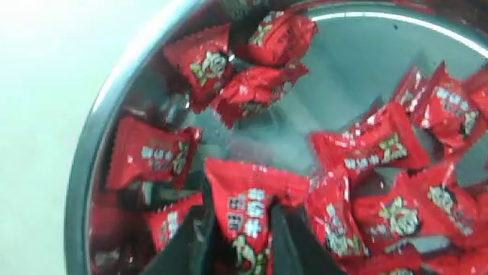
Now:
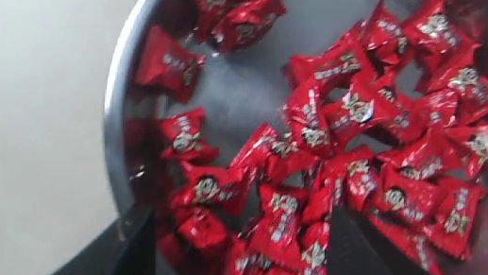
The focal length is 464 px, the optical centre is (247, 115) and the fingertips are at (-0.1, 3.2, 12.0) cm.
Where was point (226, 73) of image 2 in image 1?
[228, 153]
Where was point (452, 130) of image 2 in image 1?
out of view
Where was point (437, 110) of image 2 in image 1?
out of view
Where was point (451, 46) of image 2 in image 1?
out of view
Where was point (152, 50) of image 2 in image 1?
[125, 148]
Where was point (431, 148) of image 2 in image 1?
out of view
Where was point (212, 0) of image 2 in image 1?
[205, 73]
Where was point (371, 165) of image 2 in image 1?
out of view
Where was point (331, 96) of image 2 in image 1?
[368, 188]
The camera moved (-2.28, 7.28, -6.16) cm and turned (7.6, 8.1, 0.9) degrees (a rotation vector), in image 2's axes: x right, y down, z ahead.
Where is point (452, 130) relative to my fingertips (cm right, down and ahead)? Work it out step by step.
Match in image 1: out of view, so can't triangulate
Estimated depth ≈ 24.8 cm
Right of the camera = (x - centre x) * depth / focal length = (452 - 247) * 24.8 / 464 = 11.0 cm
Down from the camera = (y - centre y) * depth / focal length = (130 - 115) * 24.8 / 464 = 0.8 cm
Offset = (right, down, depth) - fingertips = (11.0, 0.8, 24.8) - (-0.1, 3.2, 12.0) = (11.1, -2.4, 12.8) cm
Between the fingers? no
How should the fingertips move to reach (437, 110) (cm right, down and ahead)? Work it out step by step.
Match in image 1: out of view, so can't triangulate
Estimated depth ≈ 25.6 cm
Right of the camera = (x - centre x) * depth / focal length = (437 - 247) * 25.6 / 464 = 10.5 cm
Down from the camera = (y - centre y) * depth / focal length = (110 - 115) * 25.6 / 464 = -0.3 cm
Offset = (right, down, depth) - fingertips = (10.5, -0.3, 25.6) - (-0.1, 3.2, 12.0) = (10.6, -3.5, 13.6) cm
Between the fingers? no
